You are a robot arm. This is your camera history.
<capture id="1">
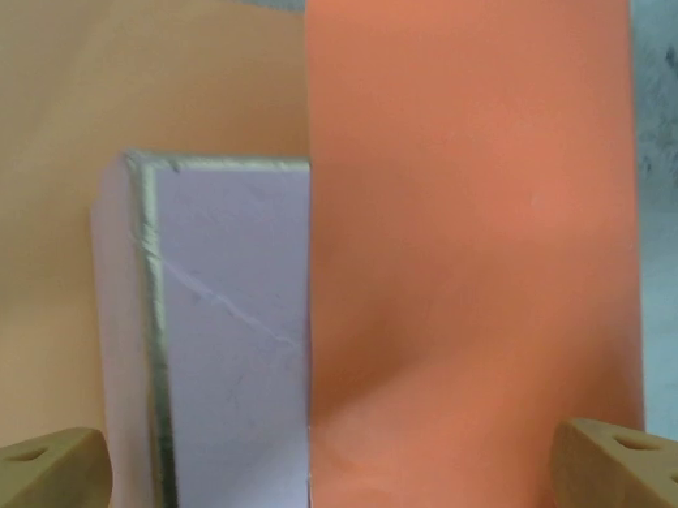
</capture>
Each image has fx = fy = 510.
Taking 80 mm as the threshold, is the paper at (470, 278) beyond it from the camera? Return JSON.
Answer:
{"answer": true}
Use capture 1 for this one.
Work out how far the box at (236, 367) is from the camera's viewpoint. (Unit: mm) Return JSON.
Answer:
{"answer_mm": 88}
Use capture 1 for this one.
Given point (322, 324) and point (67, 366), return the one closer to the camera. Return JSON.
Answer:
{"answer": "point (322, 324)"}
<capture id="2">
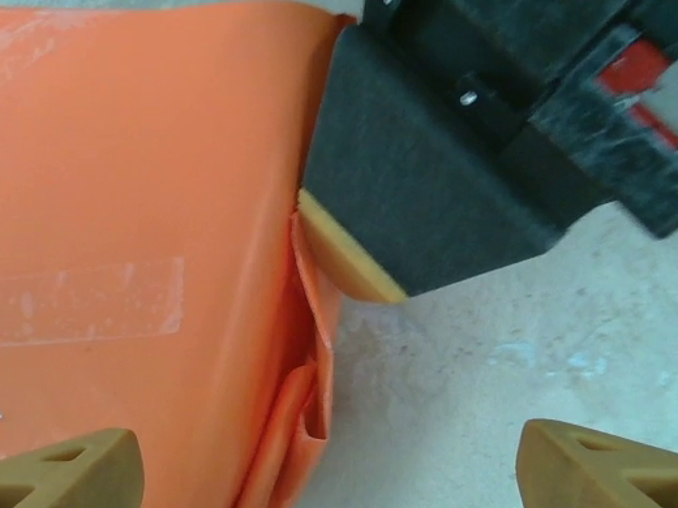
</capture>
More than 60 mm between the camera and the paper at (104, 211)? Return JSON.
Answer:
{"answer": true}
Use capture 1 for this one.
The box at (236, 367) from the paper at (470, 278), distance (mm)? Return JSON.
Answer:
{"answer_mm": 59}
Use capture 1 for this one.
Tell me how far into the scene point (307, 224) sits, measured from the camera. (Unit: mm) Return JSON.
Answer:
{"answer_mm": 95}
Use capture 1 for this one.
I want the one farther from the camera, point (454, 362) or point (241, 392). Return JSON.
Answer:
{"answer": "point (454, 362)"}
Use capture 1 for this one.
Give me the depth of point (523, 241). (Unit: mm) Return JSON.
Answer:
{"answer_mm": 127}
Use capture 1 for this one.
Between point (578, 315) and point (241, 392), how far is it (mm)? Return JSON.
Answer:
{"answer_mm": 93}
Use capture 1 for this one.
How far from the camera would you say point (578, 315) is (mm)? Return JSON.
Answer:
{"answer_mm": 136}
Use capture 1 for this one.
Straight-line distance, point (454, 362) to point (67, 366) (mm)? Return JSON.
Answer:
{"answer_mm": 102}
